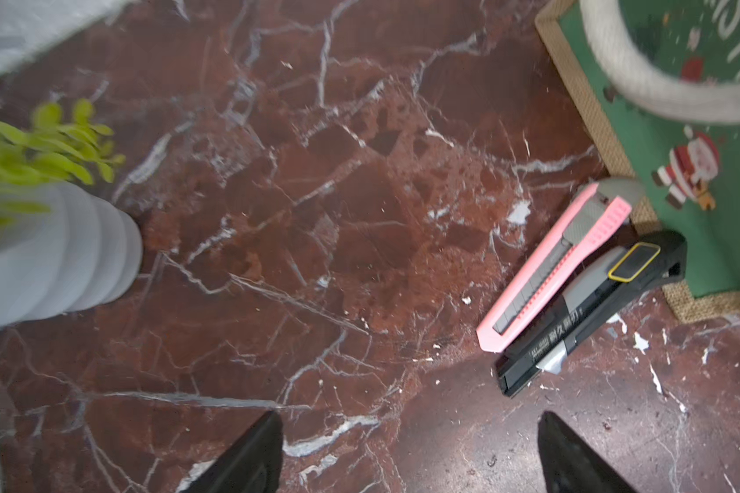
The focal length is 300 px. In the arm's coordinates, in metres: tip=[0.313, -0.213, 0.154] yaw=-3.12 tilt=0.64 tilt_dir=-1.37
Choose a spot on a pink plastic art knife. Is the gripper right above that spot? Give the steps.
Pink plastic art knife: at (597, 211)
Where the gripper would land: (436, 359)
Error right in the picture ≈ 0.119 m
Error up in the picture ≈ 0.102 m
Picture right, in the arm's axes = (cos(yaw), sin(yaw)) = (cos(-3.12), sin(-3.12)) = (-1.000, -0.022)
Picture up, in the arm's axes = (-sin(yaw), cos(yaw)) = (0.022, -1.000)
Move = error right × picture right + error up × picture up = 0.119 × (-1.000, -0.022) + 0.102 × (0.022, -1.000) = (-0.117, -0.105) m
Target = tip + move = (0.313, -0.213) + (-0.117, -0.105) = (0.196, -0.318) m
Distance to move = √((-0.117)² + (-0.105)²) = 0.157 m
Lined up (within 0.02 m)? 0.157 ≥ 0.02, so no
